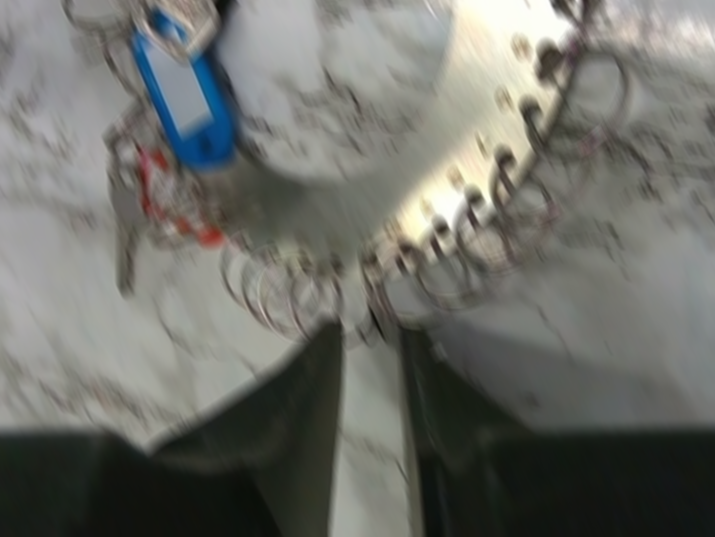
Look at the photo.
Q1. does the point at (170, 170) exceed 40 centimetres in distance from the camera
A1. No.

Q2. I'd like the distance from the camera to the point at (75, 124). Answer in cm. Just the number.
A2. 23.0

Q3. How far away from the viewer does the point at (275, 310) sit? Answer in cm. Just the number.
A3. 18.3

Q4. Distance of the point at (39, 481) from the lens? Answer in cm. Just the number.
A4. 3.4

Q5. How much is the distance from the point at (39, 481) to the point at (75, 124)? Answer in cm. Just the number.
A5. 22.6

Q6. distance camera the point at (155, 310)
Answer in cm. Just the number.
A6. 22.3

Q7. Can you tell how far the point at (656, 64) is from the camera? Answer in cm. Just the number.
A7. 10.5

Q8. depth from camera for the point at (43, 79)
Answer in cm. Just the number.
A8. 23.6

